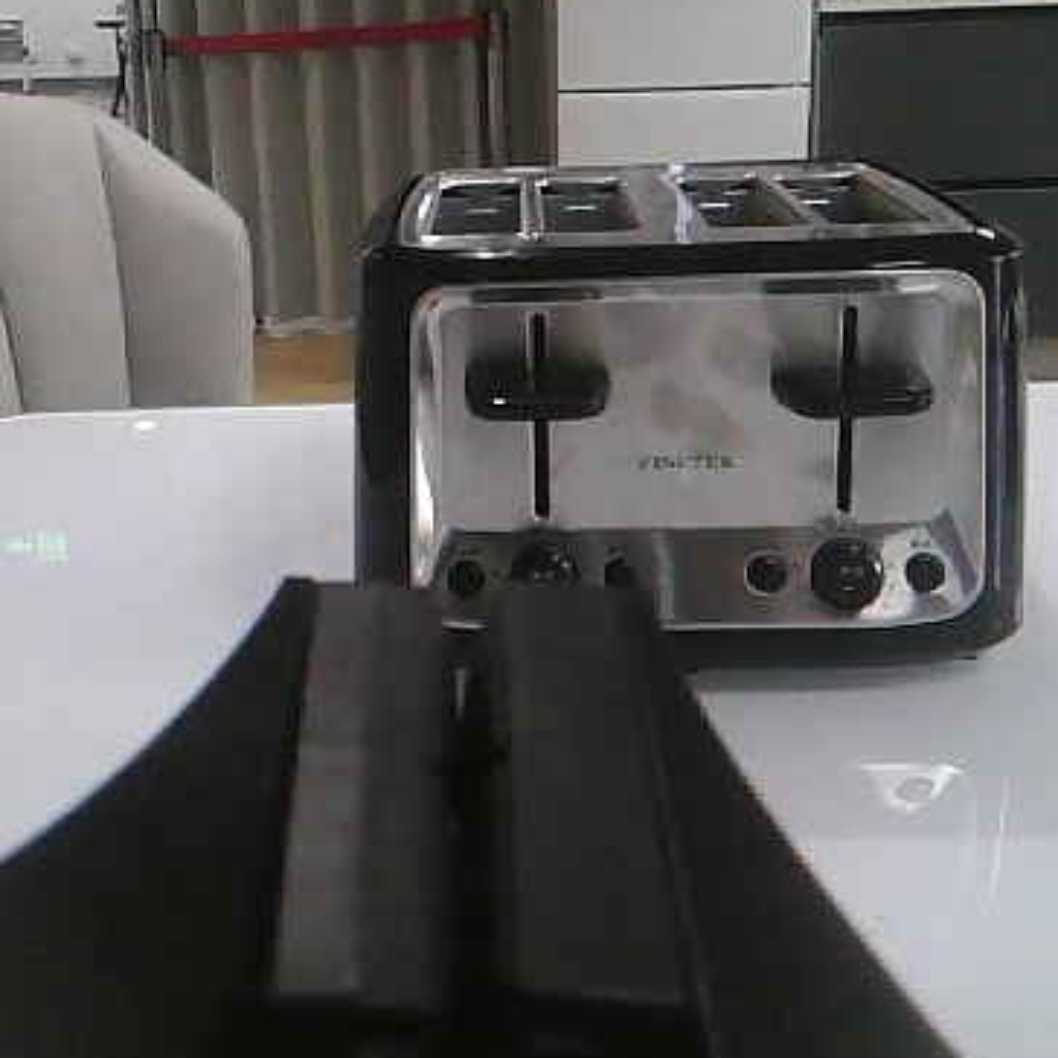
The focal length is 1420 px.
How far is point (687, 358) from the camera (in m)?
0.53
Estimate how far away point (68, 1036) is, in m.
0.06
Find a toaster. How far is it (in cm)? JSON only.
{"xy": [719, 390], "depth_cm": 53.4}
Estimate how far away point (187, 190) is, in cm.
163.0
